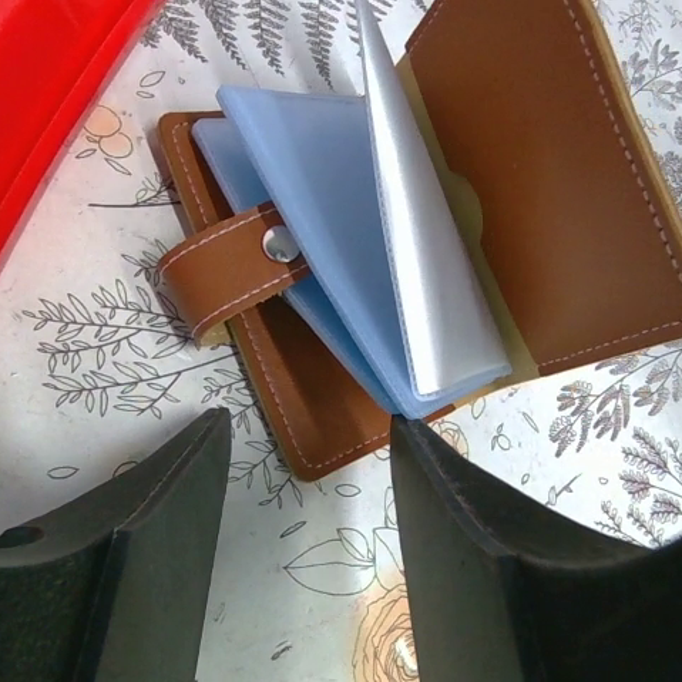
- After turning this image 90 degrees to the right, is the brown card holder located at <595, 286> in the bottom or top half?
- Bottom.
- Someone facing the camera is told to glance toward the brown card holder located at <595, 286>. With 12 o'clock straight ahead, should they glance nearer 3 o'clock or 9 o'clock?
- 9 o'clock.
